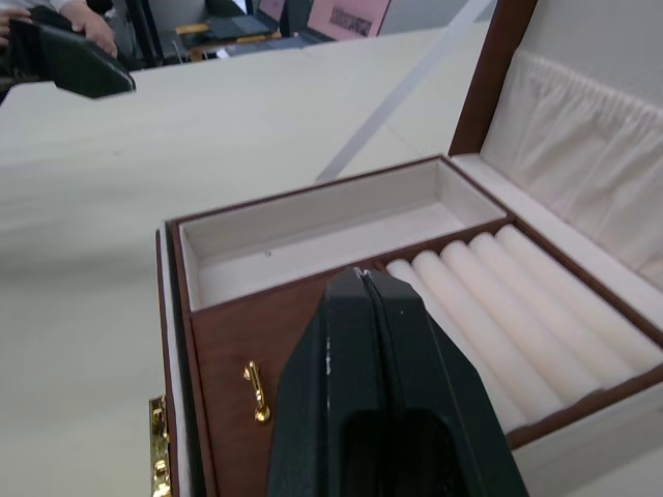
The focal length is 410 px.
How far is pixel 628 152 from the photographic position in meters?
0.162

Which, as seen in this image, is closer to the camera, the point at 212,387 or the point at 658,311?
the point at 212,387

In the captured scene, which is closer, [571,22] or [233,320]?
[233,320]

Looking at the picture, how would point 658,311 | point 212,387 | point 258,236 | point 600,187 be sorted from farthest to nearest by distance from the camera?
point 258,236 > point 600,187 > point 658,311 > point 212,387

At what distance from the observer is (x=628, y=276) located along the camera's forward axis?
0.542ft

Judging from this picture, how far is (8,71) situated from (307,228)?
0.574 ft

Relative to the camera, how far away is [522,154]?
211 millimetres

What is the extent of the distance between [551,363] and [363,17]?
1060mm

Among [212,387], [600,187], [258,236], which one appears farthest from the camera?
[258,236]

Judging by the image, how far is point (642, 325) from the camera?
0.141 m

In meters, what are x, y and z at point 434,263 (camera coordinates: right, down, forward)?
(0.044, 0.008, 0.171)

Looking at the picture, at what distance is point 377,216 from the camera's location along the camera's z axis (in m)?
0.237

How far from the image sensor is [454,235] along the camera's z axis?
0.179 meters

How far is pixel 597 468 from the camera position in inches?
5.42

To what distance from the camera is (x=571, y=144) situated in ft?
0.605

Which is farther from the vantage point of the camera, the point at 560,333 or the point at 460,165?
the point at 460,165

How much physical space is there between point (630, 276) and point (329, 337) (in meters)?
0.158

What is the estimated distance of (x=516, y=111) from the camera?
0.212m

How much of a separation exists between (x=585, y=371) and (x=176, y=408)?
133 millimetres

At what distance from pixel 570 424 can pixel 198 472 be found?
108 millimetres

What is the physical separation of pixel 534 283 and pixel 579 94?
3.51 inches

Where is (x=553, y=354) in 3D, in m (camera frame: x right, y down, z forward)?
(0.076, 0.037, 0.137)

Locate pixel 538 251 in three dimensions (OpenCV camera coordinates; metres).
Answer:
(0.087, 0.002, 0.170)
